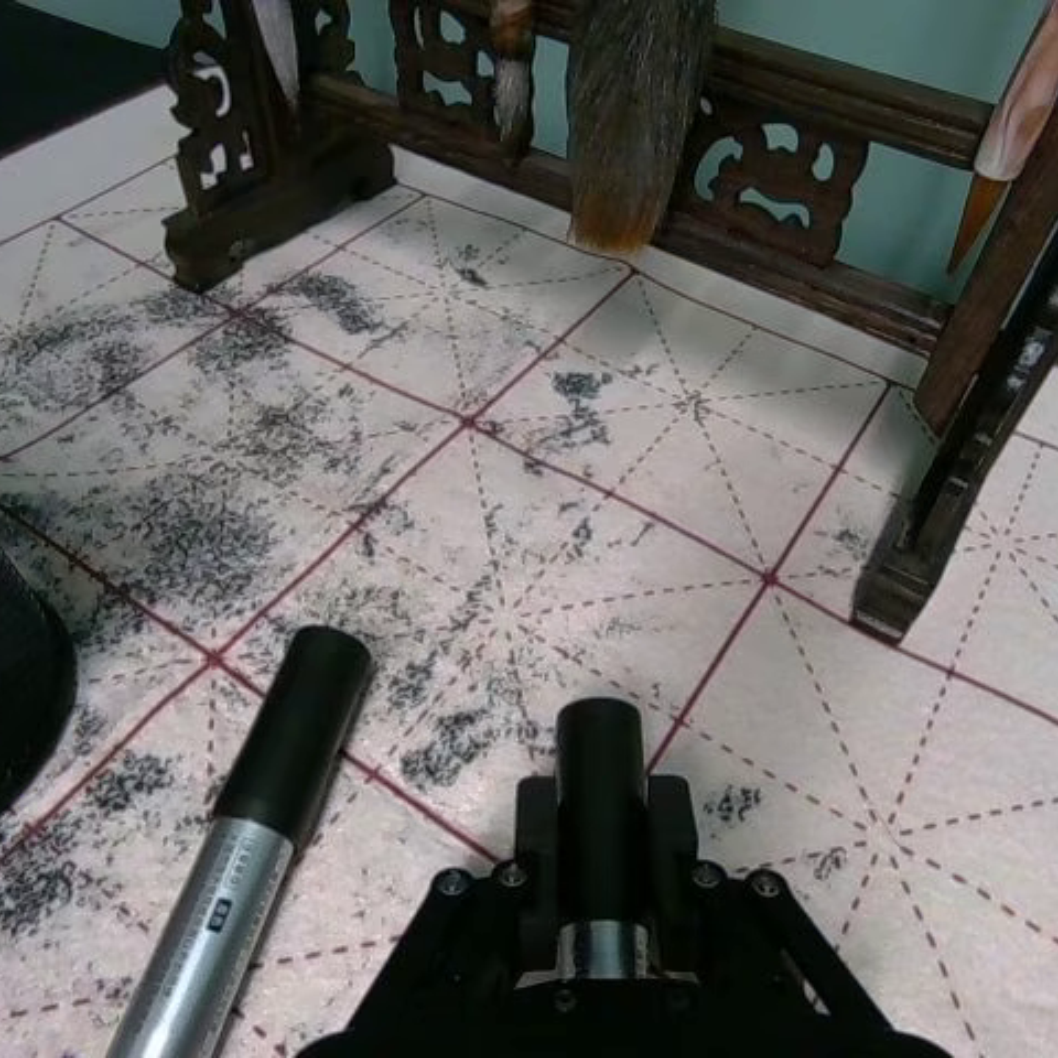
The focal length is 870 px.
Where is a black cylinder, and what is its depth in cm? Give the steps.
Pixel: (602, 876)
Endpoints: (602, 699), (602, 920)
Size in pixels = 920 - 699 = 221 px
Physical size ~ 3.8 cm
Depth = focal length * physical size / size in pixels = 870 * 3.8 / 221 = 15.0 cm
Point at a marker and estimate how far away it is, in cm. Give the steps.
Pixel: (270, 803)
Endpoints: (208, 837), (286, 871)
Size in pixels = sqrt((286 - 208)**2 + (871 - 837)**2) = 85 px
Physical size ~ 1.6 cm
Depth = focal length * physical size / size in pixels = 870 * 1.6 / 85 = 16.4 cm
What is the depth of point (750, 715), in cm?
20.2
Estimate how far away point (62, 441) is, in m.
0.25
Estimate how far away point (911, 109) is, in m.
0.18
